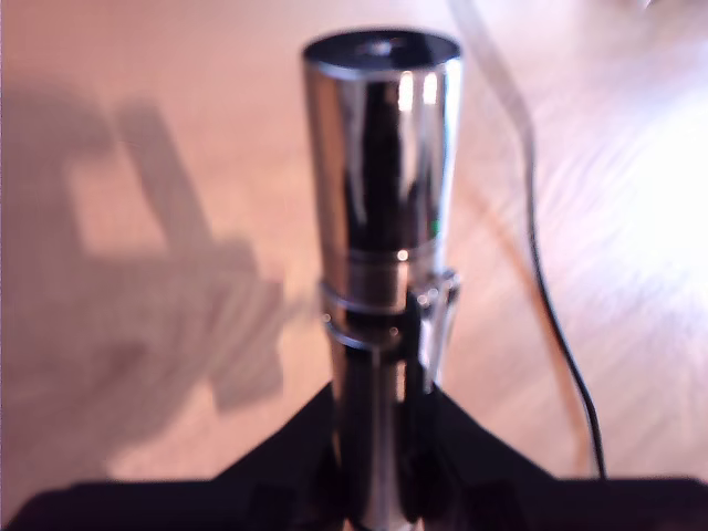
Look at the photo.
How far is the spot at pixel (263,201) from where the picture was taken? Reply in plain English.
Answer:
The camera sees the spot at pixel (263,201) at a depth of 21.3 cm.
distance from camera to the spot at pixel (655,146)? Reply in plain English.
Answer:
The spot at pixel (655,146) lies at roughly 36.9 cm from the camera.
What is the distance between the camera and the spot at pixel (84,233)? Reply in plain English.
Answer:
Looking through the camera, the spot at pixel (84,233) is about 17.8 cm away.
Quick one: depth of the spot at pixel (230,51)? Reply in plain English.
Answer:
The spot at pixel (230,51) is at a depth of 21.6 cm.
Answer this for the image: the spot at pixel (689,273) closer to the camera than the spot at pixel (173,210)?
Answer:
No
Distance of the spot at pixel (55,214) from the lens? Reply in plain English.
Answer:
Judging by eye, the spot at pixel (55,214) is 17.5 cm from the camera.
